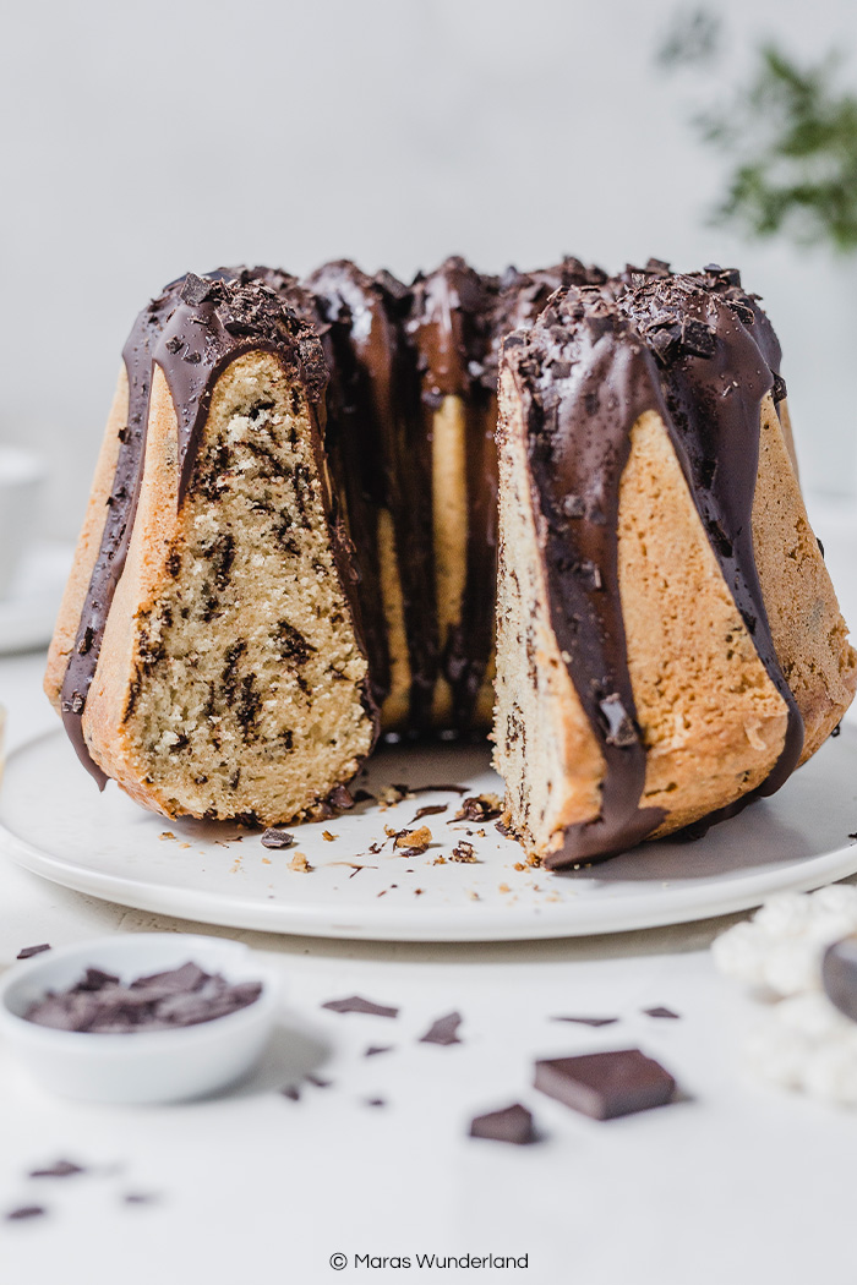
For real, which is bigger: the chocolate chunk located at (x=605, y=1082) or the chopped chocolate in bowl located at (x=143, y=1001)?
the chopped chocolate in bowl
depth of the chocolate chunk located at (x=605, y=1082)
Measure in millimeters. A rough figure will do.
521 millimetres
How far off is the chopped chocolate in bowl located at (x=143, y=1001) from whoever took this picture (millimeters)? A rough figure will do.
535 millimetres
